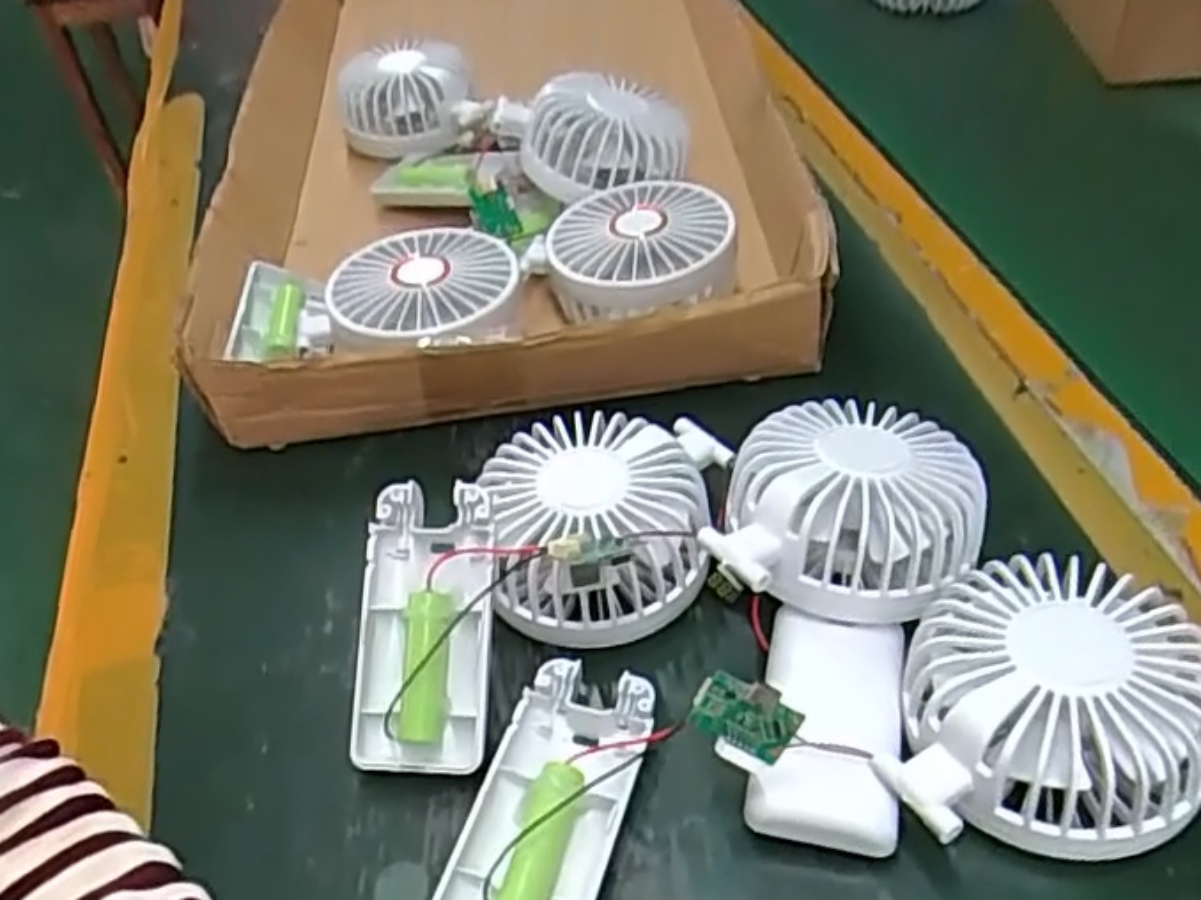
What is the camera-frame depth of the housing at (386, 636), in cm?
35.2
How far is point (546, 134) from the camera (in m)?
0.520
